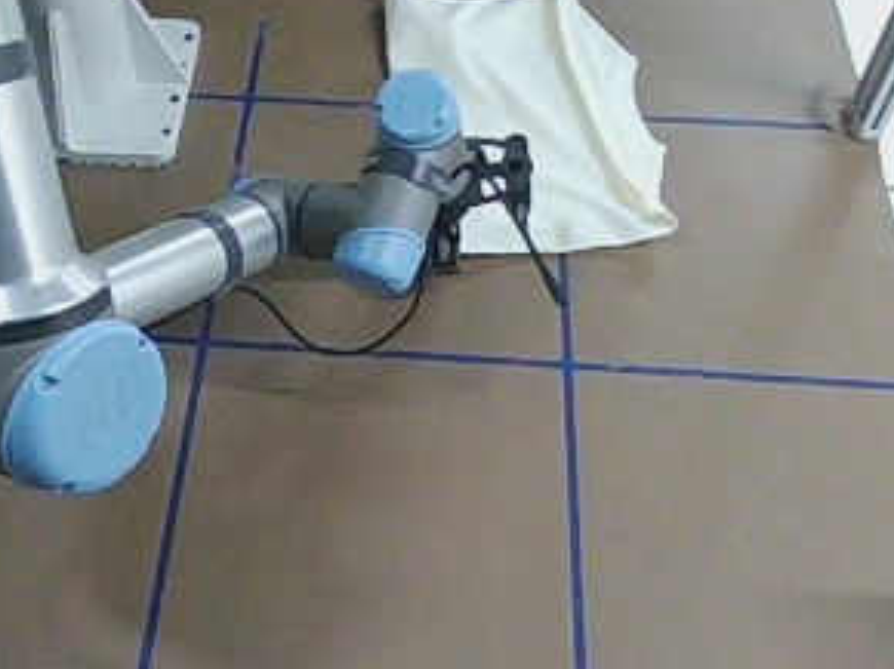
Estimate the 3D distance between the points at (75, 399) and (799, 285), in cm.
92.0
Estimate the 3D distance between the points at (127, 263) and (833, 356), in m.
0.777
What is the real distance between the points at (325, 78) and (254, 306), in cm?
39.1
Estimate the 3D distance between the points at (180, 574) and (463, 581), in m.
0.272
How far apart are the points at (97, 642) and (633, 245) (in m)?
0.741
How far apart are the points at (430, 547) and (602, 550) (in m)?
0.169
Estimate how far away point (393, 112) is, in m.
1.006
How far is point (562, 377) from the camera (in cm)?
122.4
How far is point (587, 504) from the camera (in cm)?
113.5
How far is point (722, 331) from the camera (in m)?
1.262
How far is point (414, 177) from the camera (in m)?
1.011
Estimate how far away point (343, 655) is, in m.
1.044
